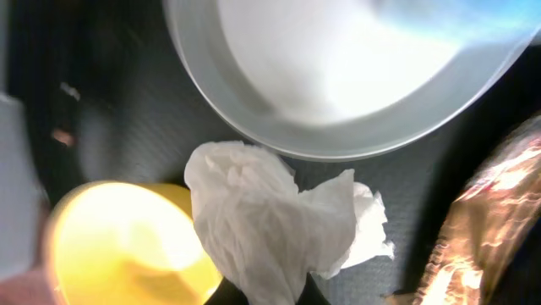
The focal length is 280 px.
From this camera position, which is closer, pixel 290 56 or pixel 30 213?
pixel 290 56

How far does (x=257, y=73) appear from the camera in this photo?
18.1 centimetres

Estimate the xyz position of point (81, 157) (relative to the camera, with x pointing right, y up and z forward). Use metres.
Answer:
(-0.157, -0.005, 0.229)

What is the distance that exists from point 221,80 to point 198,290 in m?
0.156

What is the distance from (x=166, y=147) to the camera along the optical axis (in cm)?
20.8

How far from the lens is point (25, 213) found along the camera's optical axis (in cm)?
23.3

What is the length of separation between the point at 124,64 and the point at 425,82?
208 mm

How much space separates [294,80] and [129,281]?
0.195m

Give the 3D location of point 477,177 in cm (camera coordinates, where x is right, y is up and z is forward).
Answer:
(10.8, -1.3, 14.0)

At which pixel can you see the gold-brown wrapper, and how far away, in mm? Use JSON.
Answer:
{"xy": [490, 221], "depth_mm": 142}

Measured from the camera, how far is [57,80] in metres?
0.214

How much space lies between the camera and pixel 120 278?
20.7 cm

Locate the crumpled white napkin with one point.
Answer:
[270,215]

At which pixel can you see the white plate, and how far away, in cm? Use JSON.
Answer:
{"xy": [338, 68], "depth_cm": 16.8}

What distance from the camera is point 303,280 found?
6.5cm

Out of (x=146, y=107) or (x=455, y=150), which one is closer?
(x=455, y=150)

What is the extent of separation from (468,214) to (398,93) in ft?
0.246

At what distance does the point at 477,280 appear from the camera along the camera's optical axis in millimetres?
145

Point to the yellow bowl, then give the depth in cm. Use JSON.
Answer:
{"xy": [128, 246], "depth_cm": 21.1}

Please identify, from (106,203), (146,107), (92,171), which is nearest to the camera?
(106,203)

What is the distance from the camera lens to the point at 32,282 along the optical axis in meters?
0.268
